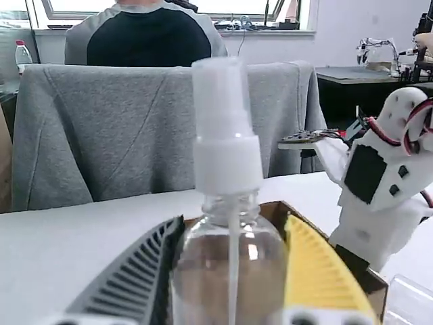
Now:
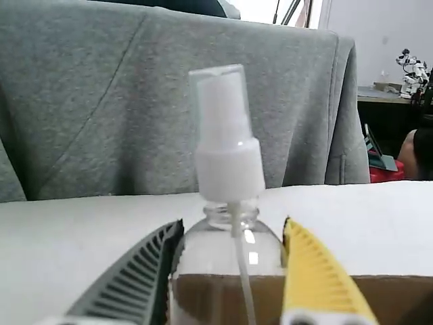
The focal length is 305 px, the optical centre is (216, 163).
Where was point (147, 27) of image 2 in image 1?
[167, 83]
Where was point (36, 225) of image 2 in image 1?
[109, 216]
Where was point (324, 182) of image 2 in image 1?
[300, 171]
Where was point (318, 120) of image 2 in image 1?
[290, 128]
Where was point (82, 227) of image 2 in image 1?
[137, 215]
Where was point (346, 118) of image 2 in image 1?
[312, 122]
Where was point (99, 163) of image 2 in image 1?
[140, 172]
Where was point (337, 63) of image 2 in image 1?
[300, 87]
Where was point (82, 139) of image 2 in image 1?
[128, 158]
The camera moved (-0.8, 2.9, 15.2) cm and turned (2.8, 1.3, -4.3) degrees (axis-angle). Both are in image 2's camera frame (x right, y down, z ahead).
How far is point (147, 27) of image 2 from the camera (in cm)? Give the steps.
Match in image 1: (167, 83)
Lens distortion: small
Without the rotation = (167, 83) rotated by (-2.8, -1.3, 4.3) degrees = (166, 95)
Shift in y = 95 − 27 = 68 px
Pixels from centre = 95 − 163 = -68 px
Depth = (focal length × move down − pixels from centre × move ahead) / shift = (305 × 2.9 − (-68) × 15.2) / 68 = (884.5 − (-1033.6)) / 68 = 1918.1 / 68 = 28.2 cm
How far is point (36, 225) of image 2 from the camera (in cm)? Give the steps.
Match in image 1: (109, 216)
Lens distortion: small
Without the rotation = (109, 216) rotated by (-2.8, -1.3, 4.3) degrees = (96, 223)
Shift in x = 96 − 36 = 60 px
Pixels from centre = 96 − 216 = -120 px
Depth = (focal length × move right − pixels from centre × move ahead) / shift = (305 × (-0.8) − (-120) × 15.2) / 60 = (-244 − (-1824)) / 60 = 1580 / 60 = 26.3 cm
